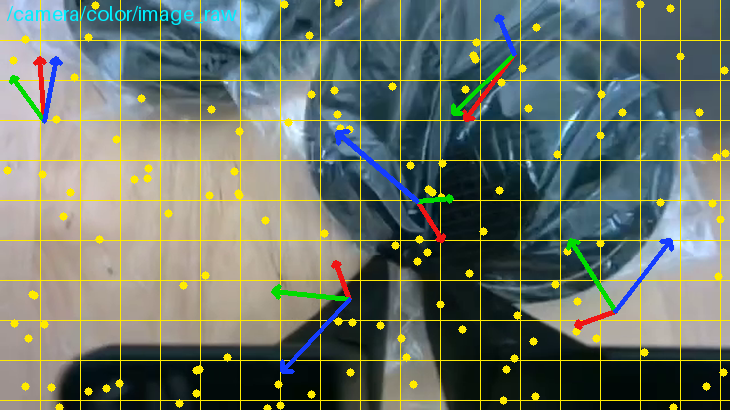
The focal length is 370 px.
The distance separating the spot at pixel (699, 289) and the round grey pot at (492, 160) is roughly 8.4 cm.
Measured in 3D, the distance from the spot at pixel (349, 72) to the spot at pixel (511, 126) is 4.8 cm.
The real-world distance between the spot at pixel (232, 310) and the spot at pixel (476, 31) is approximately 10.7 cm.
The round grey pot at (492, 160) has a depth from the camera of 10.0 cm.
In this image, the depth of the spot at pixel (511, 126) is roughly 10.0 cm.
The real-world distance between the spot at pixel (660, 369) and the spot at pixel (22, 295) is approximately 14.4 cm.
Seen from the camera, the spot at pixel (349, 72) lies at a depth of 10.6 cm.
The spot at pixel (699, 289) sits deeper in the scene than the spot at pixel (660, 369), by 8.2 cm.
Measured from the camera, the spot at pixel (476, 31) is 10.5 cm away.
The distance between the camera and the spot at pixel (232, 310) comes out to 10.7 cm.
